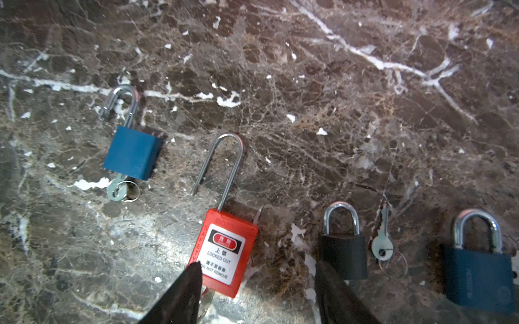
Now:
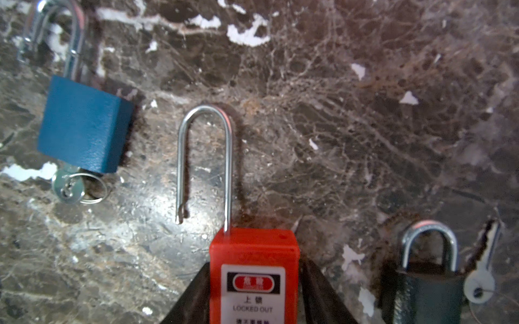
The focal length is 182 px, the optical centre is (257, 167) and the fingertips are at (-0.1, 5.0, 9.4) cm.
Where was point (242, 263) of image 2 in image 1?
[222, 227]
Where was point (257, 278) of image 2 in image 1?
[228, 239]
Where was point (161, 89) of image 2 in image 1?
[178, 131]
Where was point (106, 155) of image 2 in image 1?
[144, 168]
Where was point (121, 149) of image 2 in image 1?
[151, 167]
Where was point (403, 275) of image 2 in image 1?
[326, 236]
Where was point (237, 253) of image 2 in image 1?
[221, 220]
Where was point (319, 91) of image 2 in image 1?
[269, 130]
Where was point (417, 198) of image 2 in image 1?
[334, 190]
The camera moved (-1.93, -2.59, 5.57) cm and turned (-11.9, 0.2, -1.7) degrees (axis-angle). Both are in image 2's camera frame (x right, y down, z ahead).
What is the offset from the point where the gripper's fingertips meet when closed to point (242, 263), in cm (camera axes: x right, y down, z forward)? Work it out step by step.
In image 1: (222, 227)
Lens distortion: small
With the camera's turn undone = (222, 227) rotated by (11.9, -0.2, 1.7) degrees = (222, 186)
Parallax in y = 186 - 263 = -77 px
Pixels from centre = 186 - 167 = 19 px
Depth = (focal length * move down - pixels from centre * move ahead) / parallax = (182 * (-2.59) - 19 * 5.57) / (-77) = (-471.38 - 105.83) / (-77) = -577.21 / (-77) = 7.5 cm
Right of the camera ~ -0.6 cm
Down from the camera ~ 3.7 cm
From the fingertips = (right, down, depth) - fingertips = (-0.6, 3.7, 7.5) - (-0.1, 5.0, 9.4) = (-0.5, -1.3, -1.9) cm
Would closing now pinch that exact spot? no
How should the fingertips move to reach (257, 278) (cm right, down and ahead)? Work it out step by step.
In image 1: (228, 239)
Lens distortion: small
With the camera's turn undone = (228, 239) rotated by (11.9, -0.2, 1.7) degrees = (228, 197)
Parallax in y = 197 - 278 = -81 px
Pixels from centre = 197 - 167 = 30 px
Depth = (focal length * move down - pixels from centre * move ahead) / parallax = (182 * (-2.59) - 30 * 5.57) / (-81) = (-471.38 - 167.1) / (-81) = -638.48 / (-81) = 7.9 cm
Right of the camera ~ 0.0 cm
Down from the camera ~ 4.5 cm
From the fingertips = (right, down, depth) - fingertips = (0.0, 4.5, 7.9) - (-0.1, 5.0, 9.4) = (0.1, -0.5, -1.5) cm
Would closing now pinch that exact spot? maybe
